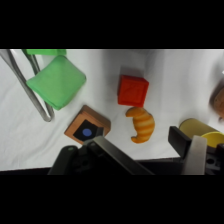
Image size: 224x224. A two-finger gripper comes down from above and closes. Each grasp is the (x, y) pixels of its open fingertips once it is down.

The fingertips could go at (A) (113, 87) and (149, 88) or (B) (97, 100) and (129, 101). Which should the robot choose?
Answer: A

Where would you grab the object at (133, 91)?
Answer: [[114, 87], [148, 92]]

